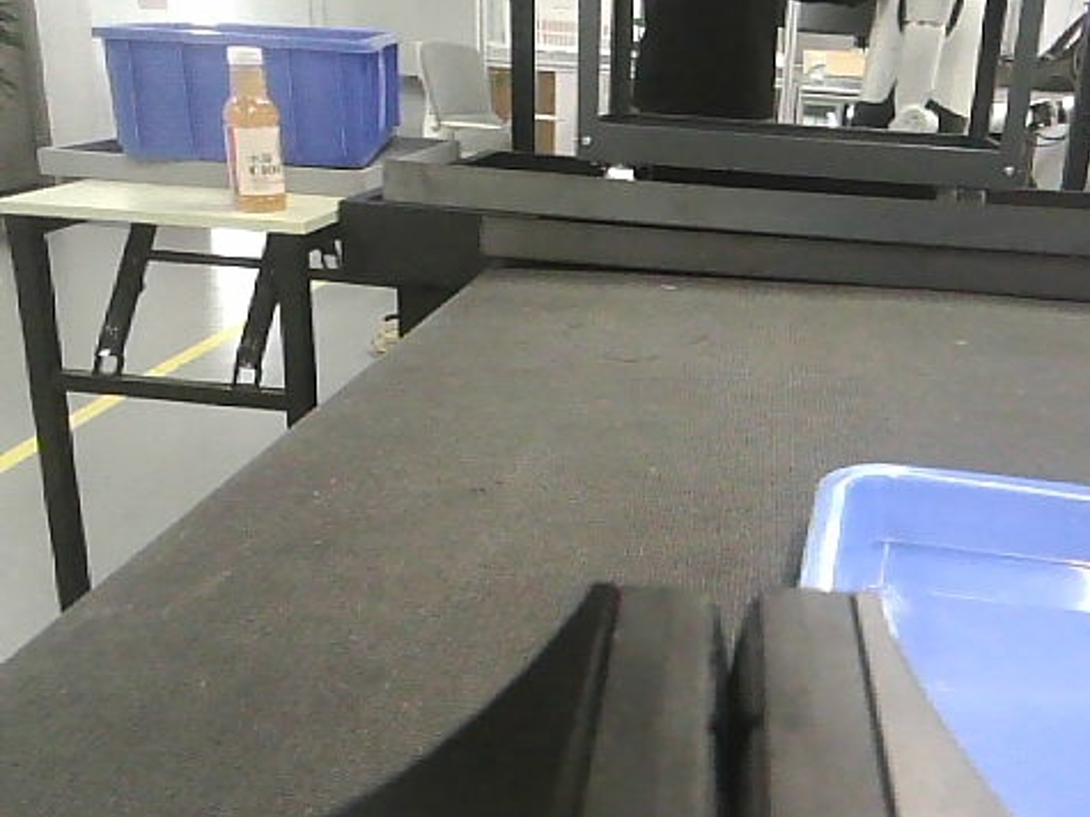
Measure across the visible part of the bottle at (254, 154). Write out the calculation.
Actual span ≈ 20.3 cm
Edges: (245, 48), (259, 212)
Span in the image = √((259 - 245)² + (212 - 48)²) = 165 px
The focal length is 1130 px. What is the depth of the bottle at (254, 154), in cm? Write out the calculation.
Distance from the camera = focal length × actual span / span in the image = 1130 × 20.3 / 165 = 139.0 cm
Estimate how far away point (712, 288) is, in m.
1.07
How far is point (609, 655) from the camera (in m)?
0.10
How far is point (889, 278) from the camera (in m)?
1.04
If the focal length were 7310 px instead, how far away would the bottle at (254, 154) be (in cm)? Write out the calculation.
Distance from the camera = focal length × actual span / span in the image = 7310 × 20.3 / 165 = 899.4 cm
